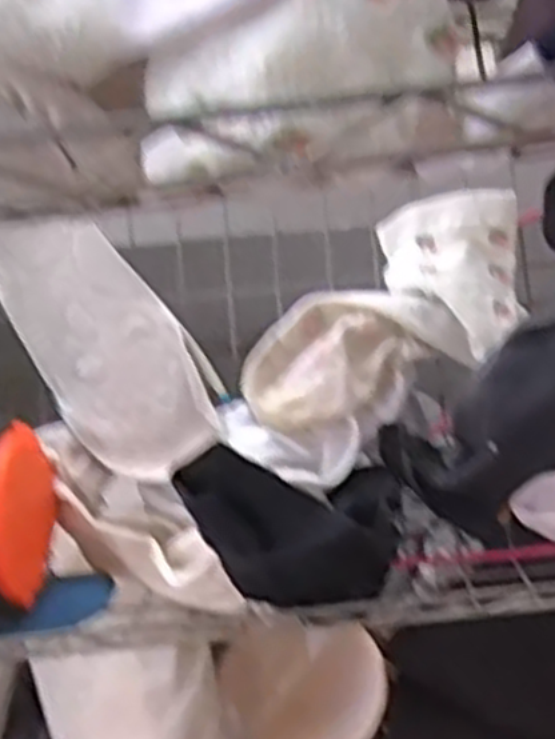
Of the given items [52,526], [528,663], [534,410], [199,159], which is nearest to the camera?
[199,159]

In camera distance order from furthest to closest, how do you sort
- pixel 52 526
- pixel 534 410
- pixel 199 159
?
pixel 52 526 → pixel 534 410 → pixel 199 159

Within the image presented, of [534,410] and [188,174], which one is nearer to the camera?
[188,174]

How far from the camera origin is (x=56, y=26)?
0.810 ft

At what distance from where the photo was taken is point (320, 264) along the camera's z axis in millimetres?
609

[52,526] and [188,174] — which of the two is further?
[52,526]

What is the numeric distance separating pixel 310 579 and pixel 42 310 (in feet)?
0.787

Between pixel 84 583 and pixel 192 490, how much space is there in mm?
122

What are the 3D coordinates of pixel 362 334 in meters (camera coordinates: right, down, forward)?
(0.050, -0.021, 0.577)

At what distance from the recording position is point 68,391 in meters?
0.605

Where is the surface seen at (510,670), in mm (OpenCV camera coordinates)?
(176, 225, 758)

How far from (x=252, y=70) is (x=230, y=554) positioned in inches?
12.63

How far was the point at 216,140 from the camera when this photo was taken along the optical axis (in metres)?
0.243

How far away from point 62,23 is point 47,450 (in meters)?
0.385

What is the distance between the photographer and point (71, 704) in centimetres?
74.0

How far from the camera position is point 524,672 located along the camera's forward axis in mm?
757

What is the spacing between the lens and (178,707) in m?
0.717

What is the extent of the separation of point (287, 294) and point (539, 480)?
0.189 metres

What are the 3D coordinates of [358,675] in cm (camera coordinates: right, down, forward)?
(6.5, 24.0, 80.2)

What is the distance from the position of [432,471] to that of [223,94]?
0.349 m

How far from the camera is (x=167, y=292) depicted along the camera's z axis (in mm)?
611

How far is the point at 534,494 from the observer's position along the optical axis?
0.556m

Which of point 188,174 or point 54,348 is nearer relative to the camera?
point 188,174
